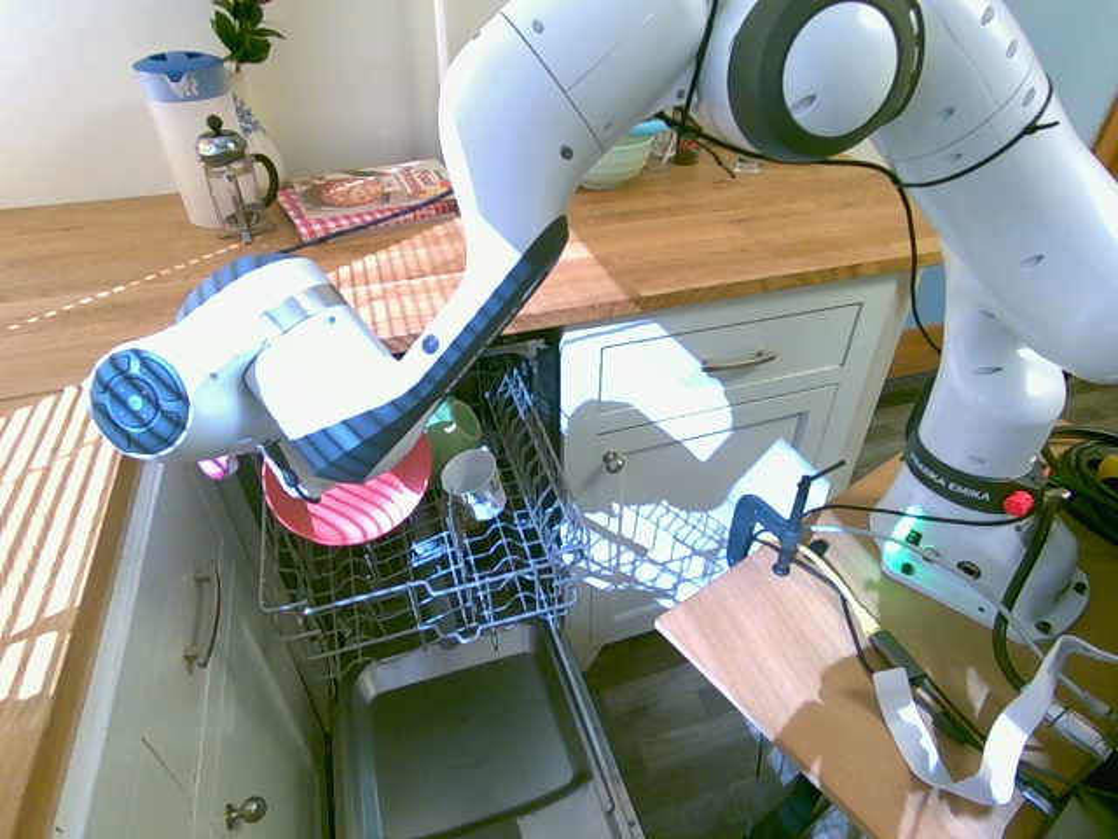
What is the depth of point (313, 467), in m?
0.483
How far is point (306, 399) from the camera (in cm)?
47.2
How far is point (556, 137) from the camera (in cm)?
41.7
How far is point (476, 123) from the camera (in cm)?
41.5
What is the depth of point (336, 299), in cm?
50.2
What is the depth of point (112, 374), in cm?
43.6
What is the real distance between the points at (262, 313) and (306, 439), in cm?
9.0
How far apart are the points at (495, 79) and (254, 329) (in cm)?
22.6
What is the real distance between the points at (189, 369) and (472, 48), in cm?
26.8
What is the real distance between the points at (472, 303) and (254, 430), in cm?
22.5
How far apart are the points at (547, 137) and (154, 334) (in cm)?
28.0
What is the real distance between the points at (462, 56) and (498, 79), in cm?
3.6
